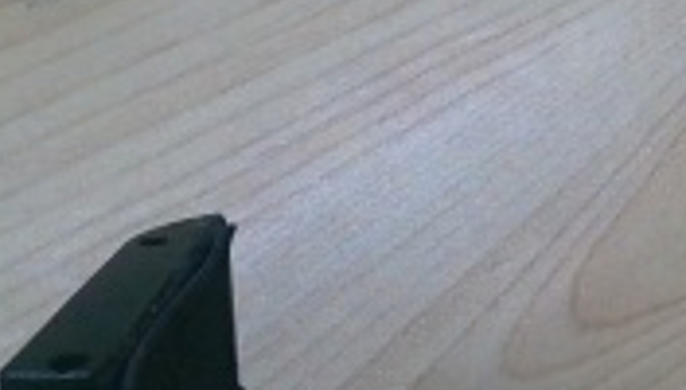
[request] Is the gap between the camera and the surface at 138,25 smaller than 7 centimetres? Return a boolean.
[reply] False
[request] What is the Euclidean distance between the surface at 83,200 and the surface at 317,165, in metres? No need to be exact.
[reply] About 0.04 metres.
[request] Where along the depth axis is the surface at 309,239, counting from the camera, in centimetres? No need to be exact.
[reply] About 15 centimetres.
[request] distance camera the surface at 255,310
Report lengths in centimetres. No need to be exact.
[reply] About 14 centimetres.
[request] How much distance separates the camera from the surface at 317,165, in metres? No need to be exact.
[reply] About 0.15 metres.
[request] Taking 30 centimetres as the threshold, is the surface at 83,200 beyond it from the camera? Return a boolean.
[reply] False
